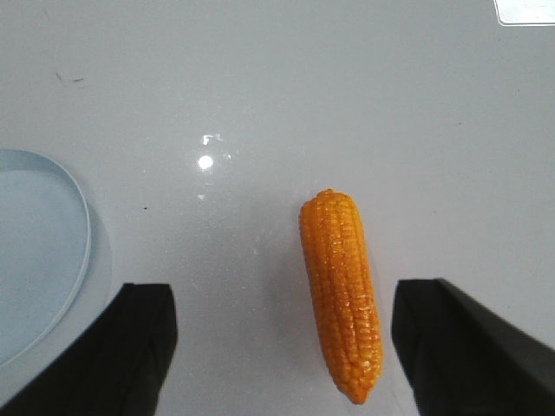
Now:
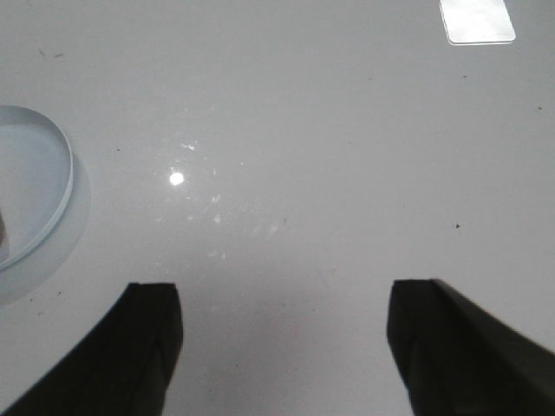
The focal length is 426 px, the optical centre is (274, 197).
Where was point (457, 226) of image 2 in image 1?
out of view
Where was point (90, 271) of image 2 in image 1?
hidden
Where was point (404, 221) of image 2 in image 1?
hidden
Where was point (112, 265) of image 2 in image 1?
hidden
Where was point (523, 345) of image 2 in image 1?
on the gripper
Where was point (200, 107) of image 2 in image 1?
[244, 155]
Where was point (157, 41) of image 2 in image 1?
[193, 66]
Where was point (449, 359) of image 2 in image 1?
on the gripper
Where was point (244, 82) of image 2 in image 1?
[297, 124]
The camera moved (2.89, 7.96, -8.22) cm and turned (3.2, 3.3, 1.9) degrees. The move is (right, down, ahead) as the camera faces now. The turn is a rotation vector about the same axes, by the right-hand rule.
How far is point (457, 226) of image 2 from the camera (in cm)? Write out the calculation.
Match in image 1: out of view, so can't triangulate
Estimated depth ~ 37.3 cm
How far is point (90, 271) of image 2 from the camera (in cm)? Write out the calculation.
Match in image 1: hidden, so can't triangulate
Estimated depth ~ 36.9 cm
